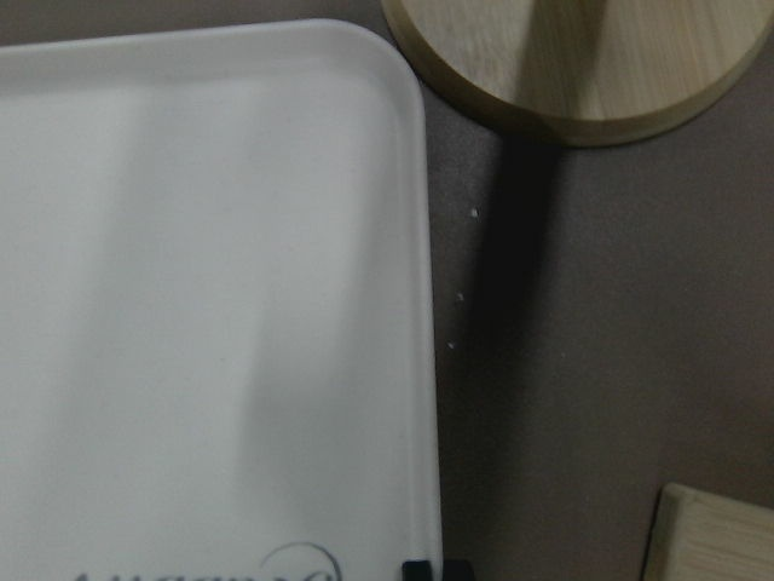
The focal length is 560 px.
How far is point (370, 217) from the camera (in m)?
0.20
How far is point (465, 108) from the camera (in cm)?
19.9
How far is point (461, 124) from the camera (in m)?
0.20
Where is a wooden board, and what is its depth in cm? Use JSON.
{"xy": [569, 72], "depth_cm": 19.0}
